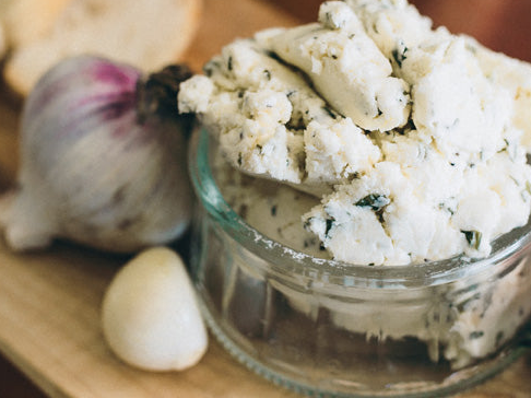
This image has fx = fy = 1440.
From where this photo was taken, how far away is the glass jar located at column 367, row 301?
Roughly 32.3 centimeters.
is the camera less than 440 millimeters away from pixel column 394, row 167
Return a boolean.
True
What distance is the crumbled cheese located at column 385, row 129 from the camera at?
Close to 30.8 centimeters.
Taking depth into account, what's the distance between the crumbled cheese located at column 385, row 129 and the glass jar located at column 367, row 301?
Best guess: 4.1 centimeters.
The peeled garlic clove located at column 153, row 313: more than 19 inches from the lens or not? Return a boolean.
False
